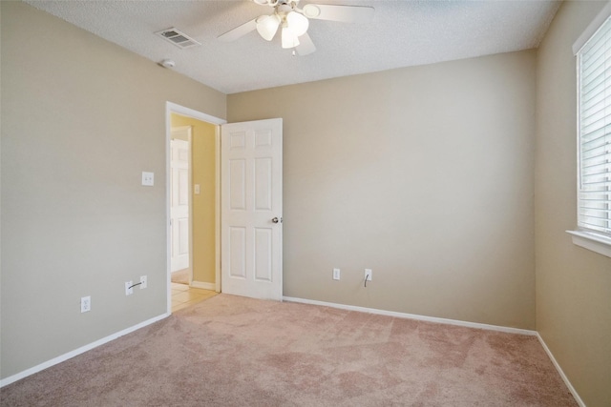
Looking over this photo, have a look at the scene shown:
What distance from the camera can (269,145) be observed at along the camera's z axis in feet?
11.8

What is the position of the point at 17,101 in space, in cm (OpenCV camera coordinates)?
(-188, -67, 205)

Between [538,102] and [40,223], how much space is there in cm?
389

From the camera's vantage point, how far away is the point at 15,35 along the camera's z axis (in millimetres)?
2039

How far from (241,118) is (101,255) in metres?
2.17

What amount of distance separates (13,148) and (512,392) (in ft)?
11.4

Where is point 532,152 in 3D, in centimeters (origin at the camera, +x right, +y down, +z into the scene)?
(193, -43, 269)

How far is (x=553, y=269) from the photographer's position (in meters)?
2.25

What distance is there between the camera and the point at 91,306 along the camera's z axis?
2.48m

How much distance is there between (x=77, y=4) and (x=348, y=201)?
8.81 ft

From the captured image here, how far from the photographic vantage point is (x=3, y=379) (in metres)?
1.97

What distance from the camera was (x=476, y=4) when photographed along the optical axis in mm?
2066

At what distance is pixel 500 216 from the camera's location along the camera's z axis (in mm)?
2785

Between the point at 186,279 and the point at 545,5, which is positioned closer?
the point at 545,5

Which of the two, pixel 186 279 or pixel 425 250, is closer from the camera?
pixel 425 250

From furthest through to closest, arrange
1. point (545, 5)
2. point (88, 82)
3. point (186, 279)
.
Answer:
point (186, 279), point (88, 82), point (545, 5)

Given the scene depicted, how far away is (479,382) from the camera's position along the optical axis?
2.02 meters

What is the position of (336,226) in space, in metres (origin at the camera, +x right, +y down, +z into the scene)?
(0.34, 0.25, 3.42)

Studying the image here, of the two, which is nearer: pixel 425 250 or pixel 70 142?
pixel 70 142

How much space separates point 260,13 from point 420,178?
1.99 meters

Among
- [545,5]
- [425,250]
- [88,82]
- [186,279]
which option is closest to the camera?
[545,5]

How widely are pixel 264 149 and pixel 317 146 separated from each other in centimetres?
61

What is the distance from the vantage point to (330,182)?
3.43 meters
